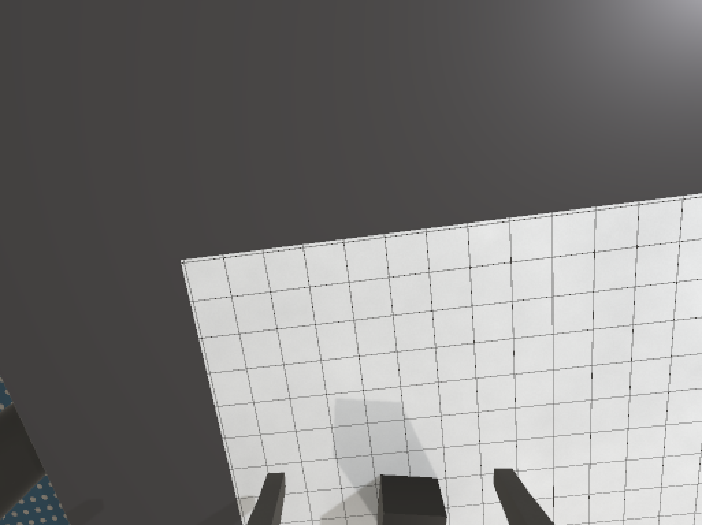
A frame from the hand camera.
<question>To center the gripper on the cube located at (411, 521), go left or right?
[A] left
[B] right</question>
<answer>B</answer>
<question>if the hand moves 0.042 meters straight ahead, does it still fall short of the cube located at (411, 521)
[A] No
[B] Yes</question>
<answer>B</answer>
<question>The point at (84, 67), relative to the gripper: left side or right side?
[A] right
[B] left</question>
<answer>B</answer>
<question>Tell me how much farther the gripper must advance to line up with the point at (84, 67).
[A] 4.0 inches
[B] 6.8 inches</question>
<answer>A</answer>
